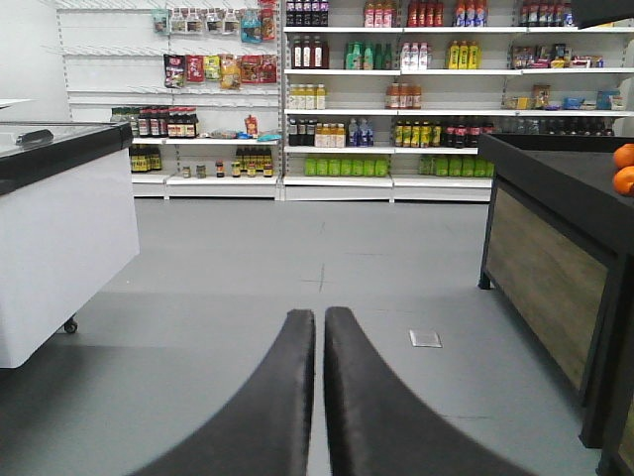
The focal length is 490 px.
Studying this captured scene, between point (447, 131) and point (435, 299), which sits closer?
point (435, 299)

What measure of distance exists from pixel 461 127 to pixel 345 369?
13.262 feet

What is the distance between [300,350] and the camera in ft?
0.309

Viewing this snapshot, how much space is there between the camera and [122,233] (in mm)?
1783

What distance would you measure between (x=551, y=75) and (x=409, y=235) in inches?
76.92

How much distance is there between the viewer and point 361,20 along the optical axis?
389.3 centimetres

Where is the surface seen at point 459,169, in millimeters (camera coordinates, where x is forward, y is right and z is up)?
(4059, 1202, 441)

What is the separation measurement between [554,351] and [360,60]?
8.961ft

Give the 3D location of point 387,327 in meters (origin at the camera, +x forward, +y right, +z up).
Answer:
(2.041, 0.308, -0.439)

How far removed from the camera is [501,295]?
7.677ft

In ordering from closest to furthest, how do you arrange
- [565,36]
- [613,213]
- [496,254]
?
1. [613,213]
2. [496,254]
3. [565,36]

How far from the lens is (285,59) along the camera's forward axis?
3975mm

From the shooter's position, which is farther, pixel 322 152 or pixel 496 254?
pixel 322 152

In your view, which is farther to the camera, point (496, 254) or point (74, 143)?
point (496, 254)

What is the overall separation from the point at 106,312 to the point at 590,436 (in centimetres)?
186.2

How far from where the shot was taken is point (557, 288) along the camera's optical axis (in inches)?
62.95

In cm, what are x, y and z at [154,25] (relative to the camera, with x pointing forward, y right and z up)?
(396.8, -127.9, 158.3)

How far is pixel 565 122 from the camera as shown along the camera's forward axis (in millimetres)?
3922

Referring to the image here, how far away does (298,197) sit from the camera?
3.956 m

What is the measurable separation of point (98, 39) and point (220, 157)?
1347 millimetres

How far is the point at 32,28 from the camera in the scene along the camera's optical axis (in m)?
3.690

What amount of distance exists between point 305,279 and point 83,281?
1.189 metres

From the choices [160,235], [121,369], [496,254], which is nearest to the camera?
[121,369]
